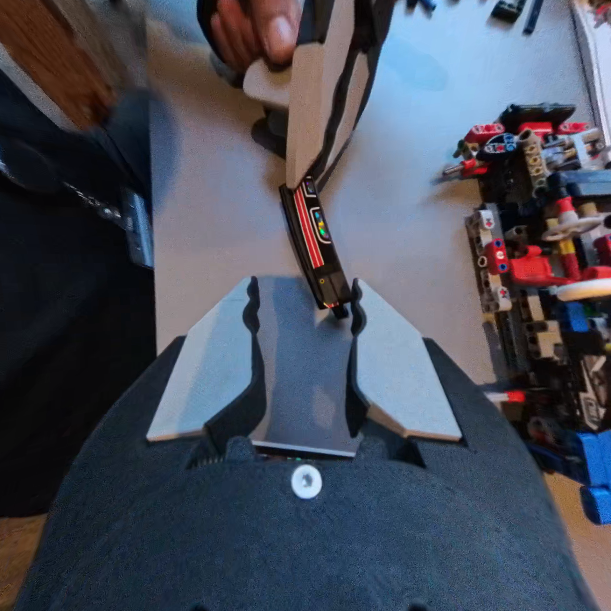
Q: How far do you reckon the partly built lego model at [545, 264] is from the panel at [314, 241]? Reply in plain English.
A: Approximately 0.149 m.
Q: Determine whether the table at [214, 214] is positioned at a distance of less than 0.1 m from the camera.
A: no
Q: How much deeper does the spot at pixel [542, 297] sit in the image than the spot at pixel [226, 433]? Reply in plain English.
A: Close to 0.108 m.
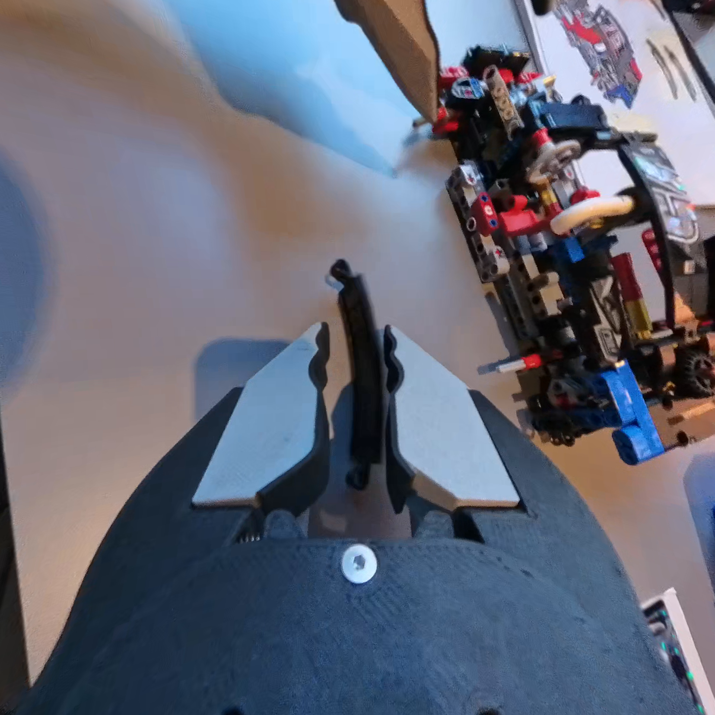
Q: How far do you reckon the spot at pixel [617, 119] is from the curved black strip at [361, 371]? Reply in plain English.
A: Approximately 0.316 m.
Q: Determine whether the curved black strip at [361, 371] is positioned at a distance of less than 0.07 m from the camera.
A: no
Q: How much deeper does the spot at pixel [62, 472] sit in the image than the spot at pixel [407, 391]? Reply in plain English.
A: Close to 0.023 m.
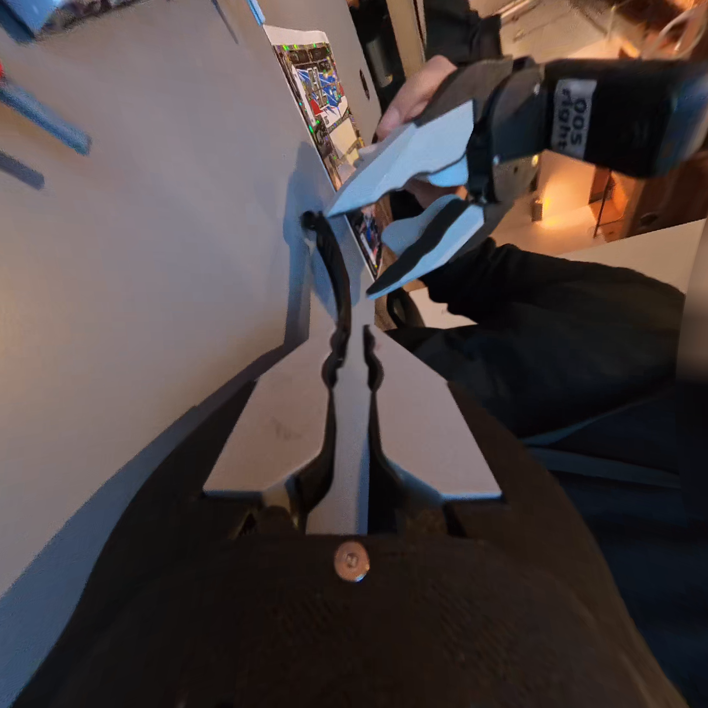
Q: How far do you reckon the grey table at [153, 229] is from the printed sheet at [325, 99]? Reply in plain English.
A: Approximately 0.259 m.
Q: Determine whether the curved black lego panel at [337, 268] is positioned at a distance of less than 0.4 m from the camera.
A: yes
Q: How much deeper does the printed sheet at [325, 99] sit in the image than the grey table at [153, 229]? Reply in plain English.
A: Close to 0.171 m.
